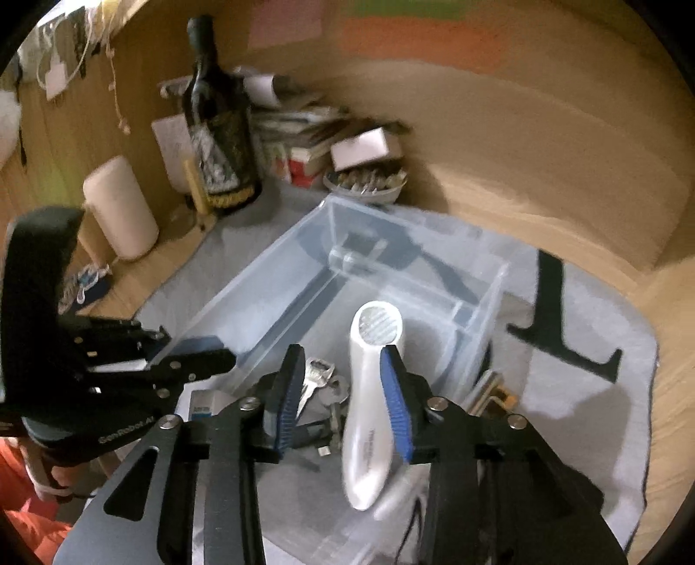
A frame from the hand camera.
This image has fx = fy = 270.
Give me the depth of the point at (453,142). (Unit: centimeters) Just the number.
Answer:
29
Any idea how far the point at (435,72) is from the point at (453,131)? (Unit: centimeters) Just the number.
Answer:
8
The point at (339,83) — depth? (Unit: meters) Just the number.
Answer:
0.30
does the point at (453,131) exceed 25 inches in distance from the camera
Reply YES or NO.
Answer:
NO
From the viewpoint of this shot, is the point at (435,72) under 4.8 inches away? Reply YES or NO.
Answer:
NO
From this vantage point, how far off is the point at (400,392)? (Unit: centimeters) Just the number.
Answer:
9
